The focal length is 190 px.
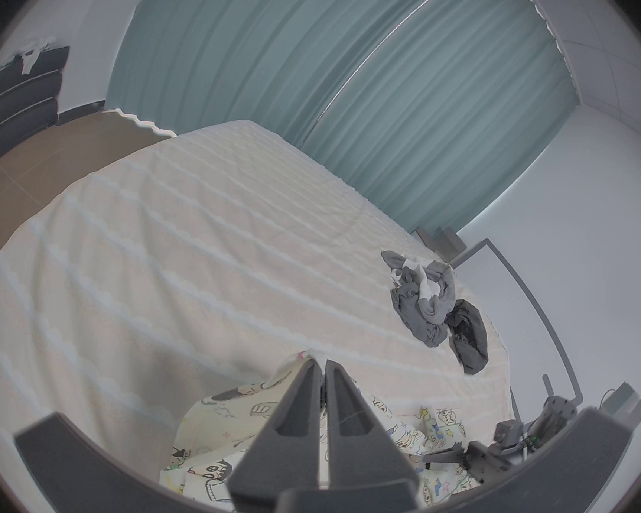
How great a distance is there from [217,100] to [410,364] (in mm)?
1715

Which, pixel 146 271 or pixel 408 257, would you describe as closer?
pixel 146 271

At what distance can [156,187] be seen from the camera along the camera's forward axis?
0.931 ft

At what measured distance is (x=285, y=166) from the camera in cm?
72.6

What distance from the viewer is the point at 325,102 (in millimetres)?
1028

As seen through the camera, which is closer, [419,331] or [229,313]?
[229,313]

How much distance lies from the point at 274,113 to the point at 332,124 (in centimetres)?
38.8

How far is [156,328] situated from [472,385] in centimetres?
91.0

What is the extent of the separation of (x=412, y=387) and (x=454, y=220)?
6.102 ft

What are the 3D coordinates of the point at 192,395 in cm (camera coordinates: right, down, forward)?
(-13.5, 14.5, 15.0)

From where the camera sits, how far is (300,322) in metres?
0.304

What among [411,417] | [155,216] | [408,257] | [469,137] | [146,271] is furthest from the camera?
[469,137]

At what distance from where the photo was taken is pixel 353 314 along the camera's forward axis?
395 millimetres

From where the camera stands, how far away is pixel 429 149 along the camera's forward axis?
1208 mm

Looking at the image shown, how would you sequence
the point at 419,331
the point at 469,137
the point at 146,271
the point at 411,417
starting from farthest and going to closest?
the point at 469,137 → the point at 419,331 → the point at 411,417 → the point at 146,271

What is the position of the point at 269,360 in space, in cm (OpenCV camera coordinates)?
(-6.8, 13.8, 23.2)

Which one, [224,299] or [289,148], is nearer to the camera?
[224,299]

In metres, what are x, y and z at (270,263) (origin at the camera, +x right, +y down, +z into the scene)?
(-0.092, 0.014, 0.349)

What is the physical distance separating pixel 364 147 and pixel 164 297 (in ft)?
4.616

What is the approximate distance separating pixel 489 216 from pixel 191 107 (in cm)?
268.4

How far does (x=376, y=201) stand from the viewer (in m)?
1.526

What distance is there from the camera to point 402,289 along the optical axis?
546 millimetres

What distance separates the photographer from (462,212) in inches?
62.90
